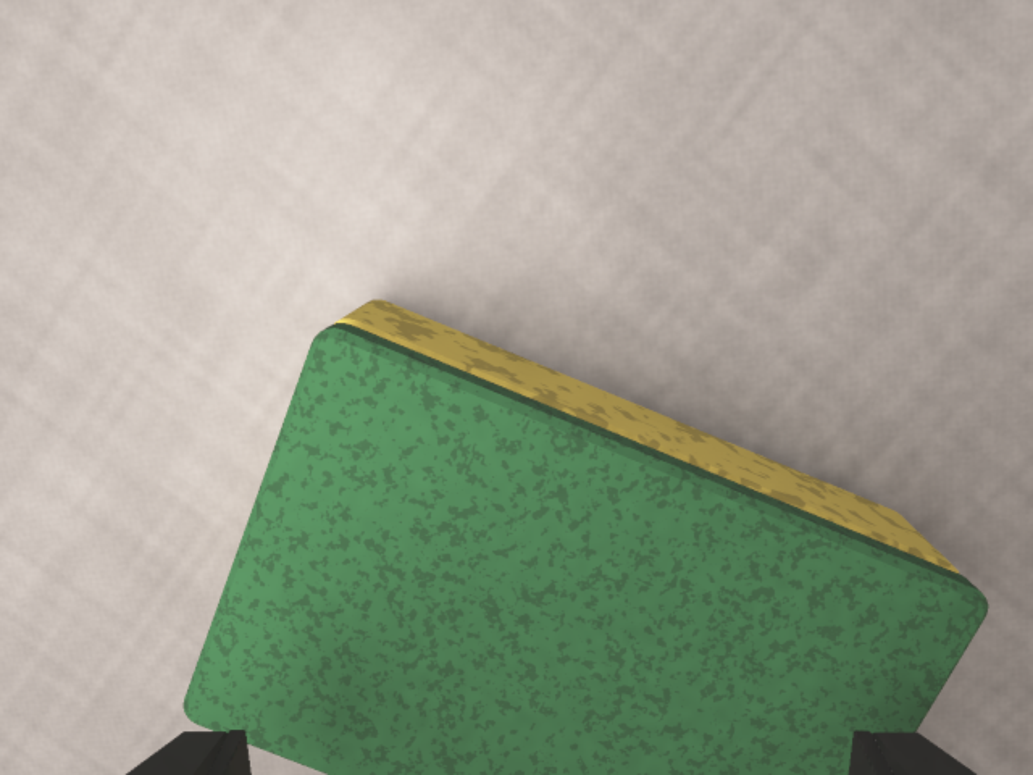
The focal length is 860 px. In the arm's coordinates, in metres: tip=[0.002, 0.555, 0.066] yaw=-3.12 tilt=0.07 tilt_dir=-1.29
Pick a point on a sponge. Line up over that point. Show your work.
Sponge: pixel (556, 583)
Spot straight below the gripper: (547, 686)
Gap right in the image ≈ 0.001 m
Gap up in the image ≈ 0.014 m
Image right, in the arm's axes = (cos(yaw), sin(yaw)) = (cos(-3.12), sin(-3.12)) = (-1.000, -0.022)
Image up, in the arm's axes = (-sin(yaw), cos(yaw)) = (0.022, -1.000)
Move = gap right · image right + gap up · image up = 0.001 · (-1.000, -0.022) + 0.014 · (0.022, -1.000) = (-0.001, -0.014) m
Goal = tip + move = (0.002, 0.555) + (-0.001, -0.014) = (0.001, 0.541) m
Length of the move = √((-0.001)² + (-0.014)²) = 0.014 m
Lined up before the move (within 0.02 m)? 0.014 < 0.02, so yes
